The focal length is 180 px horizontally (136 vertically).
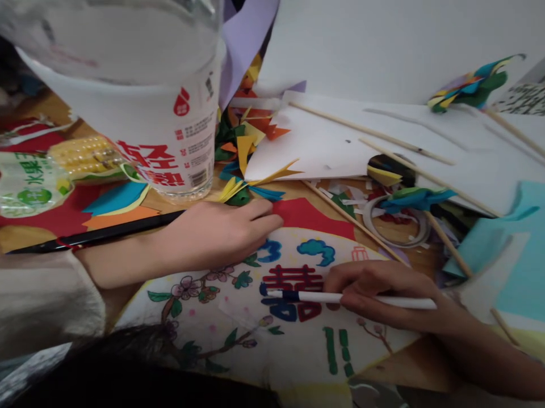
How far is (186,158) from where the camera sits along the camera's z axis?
94 mm

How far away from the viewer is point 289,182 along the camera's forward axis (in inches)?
9.36

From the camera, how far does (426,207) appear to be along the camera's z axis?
0.24 metres

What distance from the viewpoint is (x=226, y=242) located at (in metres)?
0.14

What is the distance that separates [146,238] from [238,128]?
169 mm

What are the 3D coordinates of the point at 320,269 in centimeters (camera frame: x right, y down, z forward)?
(4.9, 9.3, 20.2)

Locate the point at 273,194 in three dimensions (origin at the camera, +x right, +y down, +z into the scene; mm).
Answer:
(1, -15, 208)

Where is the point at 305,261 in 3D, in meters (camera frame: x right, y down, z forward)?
(0.033, 0.081, 0.199)

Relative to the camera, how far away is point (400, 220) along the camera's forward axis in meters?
0.27

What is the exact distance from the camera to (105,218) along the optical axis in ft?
0.50

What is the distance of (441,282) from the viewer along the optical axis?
25.5 cm

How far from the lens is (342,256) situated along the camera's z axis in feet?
0.71

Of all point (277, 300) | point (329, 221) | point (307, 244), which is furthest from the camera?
point (329, 221)

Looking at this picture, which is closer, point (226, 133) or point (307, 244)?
point (226, 133)

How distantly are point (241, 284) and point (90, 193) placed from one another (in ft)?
0.66

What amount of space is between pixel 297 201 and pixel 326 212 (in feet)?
0.13

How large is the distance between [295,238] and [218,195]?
10.7 centimetres

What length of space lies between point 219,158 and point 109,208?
136 millimetres

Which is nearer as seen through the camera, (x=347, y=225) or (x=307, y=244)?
(x=307, y=244)

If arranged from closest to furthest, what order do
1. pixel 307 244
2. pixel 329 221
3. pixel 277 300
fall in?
pixel 277 300 < pixel 307 244 < pixel 329 221

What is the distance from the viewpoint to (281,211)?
0.717 ft

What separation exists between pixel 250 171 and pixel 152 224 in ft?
0.43
